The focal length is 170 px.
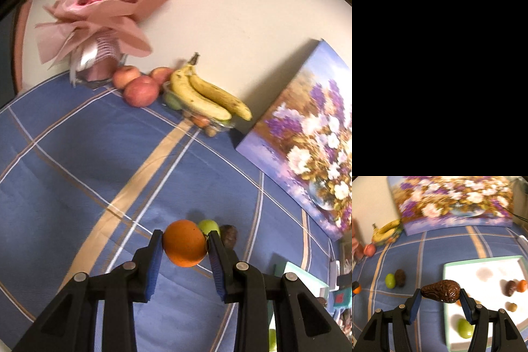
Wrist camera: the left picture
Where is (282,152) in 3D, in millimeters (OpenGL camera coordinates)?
(267, 65, -355)

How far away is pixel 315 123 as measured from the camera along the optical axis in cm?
28.0

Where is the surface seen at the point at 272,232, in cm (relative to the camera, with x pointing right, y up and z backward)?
(21.4, -12.0, -30.6)

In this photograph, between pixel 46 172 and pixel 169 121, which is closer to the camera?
pixel 46 172

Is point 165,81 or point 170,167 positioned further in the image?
point 165,81

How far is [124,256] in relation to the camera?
0.626 feet

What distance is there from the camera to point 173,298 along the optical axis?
18.0 centimetres

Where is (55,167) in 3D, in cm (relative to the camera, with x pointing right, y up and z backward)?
(-19.1, 1.7, -21.3)

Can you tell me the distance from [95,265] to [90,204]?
0.277ft

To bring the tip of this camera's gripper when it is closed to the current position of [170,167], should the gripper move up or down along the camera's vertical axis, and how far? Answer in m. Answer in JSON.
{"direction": "up", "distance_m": 0.061}

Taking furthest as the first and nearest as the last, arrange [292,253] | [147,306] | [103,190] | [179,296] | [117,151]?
[292,253] > [117,151] > [103,190] > [179,296] > [147,306]

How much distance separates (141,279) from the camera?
0.065 m

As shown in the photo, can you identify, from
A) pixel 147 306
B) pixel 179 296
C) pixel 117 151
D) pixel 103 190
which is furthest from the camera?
pixel 117 151

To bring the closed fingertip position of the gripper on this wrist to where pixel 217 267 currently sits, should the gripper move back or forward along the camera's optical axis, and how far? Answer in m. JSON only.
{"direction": "back", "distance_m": 0.050}

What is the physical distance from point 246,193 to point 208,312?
0.247 meters

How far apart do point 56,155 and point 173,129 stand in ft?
0.788

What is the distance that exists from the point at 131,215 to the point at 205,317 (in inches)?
7.51

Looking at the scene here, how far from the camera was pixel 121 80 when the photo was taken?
0.336 metres

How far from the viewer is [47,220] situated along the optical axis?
0.172 m

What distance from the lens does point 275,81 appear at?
32.3 centimetres

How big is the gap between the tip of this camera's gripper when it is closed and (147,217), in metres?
0.116

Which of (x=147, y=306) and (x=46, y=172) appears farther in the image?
(x=46, y=172)

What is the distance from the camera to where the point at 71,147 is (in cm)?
24.3

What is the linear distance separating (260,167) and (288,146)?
3.86 inches

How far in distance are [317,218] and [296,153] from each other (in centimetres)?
26.7

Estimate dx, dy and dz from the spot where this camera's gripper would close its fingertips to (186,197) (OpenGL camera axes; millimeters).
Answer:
(11, 11, -147)

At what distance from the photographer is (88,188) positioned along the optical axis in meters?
0.220
